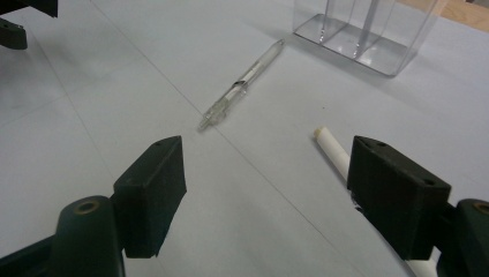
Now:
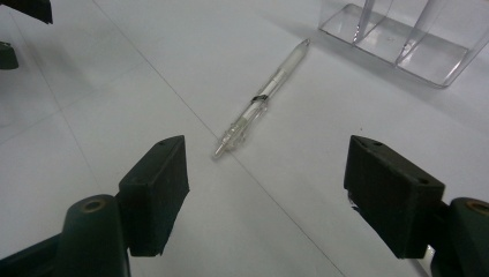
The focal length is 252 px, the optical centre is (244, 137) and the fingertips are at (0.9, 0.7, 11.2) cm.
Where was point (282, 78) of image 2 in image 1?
[260, 69]
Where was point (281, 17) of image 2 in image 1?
[261, 23]
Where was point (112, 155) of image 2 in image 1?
[112, 129]
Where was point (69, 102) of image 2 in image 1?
[75, 88]
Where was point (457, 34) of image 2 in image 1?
[402, 36]
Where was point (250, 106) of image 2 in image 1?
[232, 89]
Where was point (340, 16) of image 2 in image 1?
[311, 23]
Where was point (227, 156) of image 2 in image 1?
[211, 128]
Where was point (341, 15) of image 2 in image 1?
[312, 22]
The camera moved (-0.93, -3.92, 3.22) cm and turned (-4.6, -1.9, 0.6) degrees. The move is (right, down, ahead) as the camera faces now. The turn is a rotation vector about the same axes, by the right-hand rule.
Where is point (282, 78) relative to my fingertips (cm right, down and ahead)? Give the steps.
Same point in image 1: (260, 69)
Lens distortion: small
Corrected for the turn = (260, 69) rotated by (4.6, 1.9, -0.6) degrees = (268, 46)
Shift in y = 46 - 78 = -32 px
Pixels from centre = 46 - 137 = -91 px
Depth = (focal length * move down - pixels from centre * move ahead) / shift = (252 * (-3.92) - (-91) * 3.22) / (-32) = (-987.84 - (-293.02)) / (-32) = -694.82 / (-32) = 21.7 cm
Right of the camera = (x - centre x) * depth / focal length = (282 - 244) * 21.7 / 252 = 3.3 cm
Down from the camera = (y - centre y) * depth / focal length = (78 - 137) * 21.7 / 252 = -5.1 cm
From the fingertips = (right, down, depth) - fingertips = (3.3, -5.1, 21.7) - (0.9, 0.7, 11.2) = (2.4, -5.8, 10.5) cm
Between the fingers? no
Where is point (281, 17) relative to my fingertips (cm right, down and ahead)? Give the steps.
Same point in image 1: (261, 23)
Lens distortion: small
Corrected for the turn = (261, 23) rotated by (4.6, 1.9, -0.6) degrees = (269, -3)
Shift in y = -3 - 17 = -20 px
Pixels from centre = -3 - 137 = -140 px
Depth = (focal length * move down - pixels from centre * move ahead) / shift = (252 * (-3.92) - (-140) * 3.22) / (-20) = (-987.84 - (-450.8)) / (-20) = -537.04 / (-20) = 26.9 cm
Right of the camera: about 4.1 cm
Down from the camera: about -12.9 cm
From the fingertips = (right, down, depth) - fingertips = (4.1, -12.9, 26.9) - (0.9, 0.7, 11.2) = (3.2, -13.6, 15.7) cm
Between the fingers? no
